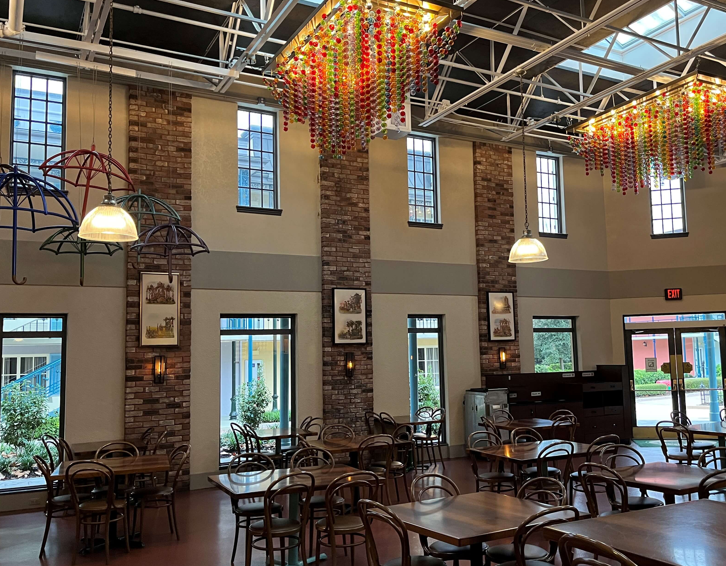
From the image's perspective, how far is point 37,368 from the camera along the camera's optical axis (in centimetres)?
848

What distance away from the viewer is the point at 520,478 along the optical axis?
6705 mm

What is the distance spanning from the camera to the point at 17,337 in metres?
8.36

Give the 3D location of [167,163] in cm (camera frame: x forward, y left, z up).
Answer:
(928, 280, 171)

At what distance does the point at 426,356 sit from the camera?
11.2 meters

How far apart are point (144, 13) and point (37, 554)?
595cm

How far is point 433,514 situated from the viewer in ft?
13.2

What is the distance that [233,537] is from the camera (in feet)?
21.3

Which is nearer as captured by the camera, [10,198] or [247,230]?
[10,198]

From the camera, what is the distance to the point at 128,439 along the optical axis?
8.56 metres

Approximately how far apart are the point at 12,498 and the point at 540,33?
910 cm

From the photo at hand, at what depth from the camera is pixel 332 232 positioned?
10380mm

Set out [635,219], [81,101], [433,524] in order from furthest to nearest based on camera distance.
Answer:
1. [635,219]
2. [81,101]
3. [433,524]

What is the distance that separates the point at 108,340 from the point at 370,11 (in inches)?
230

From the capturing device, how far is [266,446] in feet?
32.2

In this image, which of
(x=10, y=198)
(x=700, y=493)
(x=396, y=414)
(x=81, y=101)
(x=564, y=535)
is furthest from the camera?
(x=396, y=414)

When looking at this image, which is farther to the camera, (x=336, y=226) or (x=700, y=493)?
(x=336, y=226)

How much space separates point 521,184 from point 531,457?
24.0ft

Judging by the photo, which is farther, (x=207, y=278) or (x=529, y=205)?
(x=529, y=205)

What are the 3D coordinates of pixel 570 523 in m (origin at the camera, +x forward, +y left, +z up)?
(3.44, -1.13, -1.30)

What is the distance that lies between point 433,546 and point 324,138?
12.8ft

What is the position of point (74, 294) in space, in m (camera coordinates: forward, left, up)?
(8.61, 3.84, -0.16)

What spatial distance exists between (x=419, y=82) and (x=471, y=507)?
356cm
